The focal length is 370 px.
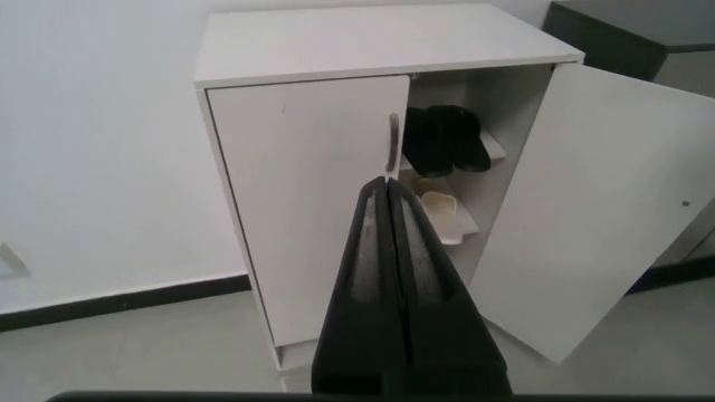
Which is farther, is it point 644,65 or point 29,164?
point 29,164

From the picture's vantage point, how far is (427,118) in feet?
2.196

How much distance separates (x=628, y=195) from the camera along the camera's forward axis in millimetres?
508

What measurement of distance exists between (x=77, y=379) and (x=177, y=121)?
667mm

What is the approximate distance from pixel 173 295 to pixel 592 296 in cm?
95.5

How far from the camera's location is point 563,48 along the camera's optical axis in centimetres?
46.7

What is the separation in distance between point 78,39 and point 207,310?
2.219 feet

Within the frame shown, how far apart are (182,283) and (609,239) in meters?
0.943

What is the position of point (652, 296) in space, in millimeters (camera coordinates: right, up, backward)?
(882, -270, -1082)

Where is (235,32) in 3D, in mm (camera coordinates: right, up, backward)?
(-153, 219, -468)

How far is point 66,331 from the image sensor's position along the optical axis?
927mm

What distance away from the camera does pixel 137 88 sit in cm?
62.1

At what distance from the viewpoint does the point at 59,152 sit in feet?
2.175

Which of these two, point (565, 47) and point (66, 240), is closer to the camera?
point (565, 47)

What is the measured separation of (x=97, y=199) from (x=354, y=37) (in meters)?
0.621

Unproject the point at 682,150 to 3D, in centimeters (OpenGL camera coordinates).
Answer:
(39.6, 6.7, -44.4)

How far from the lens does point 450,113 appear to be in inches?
26.69

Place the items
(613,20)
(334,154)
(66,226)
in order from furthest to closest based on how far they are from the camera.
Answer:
(66,226) > (613,20) > (334,154)

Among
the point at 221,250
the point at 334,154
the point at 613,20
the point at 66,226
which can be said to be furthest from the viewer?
the point at 221,250

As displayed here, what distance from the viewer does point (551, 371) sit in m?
0.912

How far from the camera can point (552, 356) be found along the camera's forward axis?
75.7 cm

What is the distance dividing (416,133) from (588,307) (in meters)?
0.430
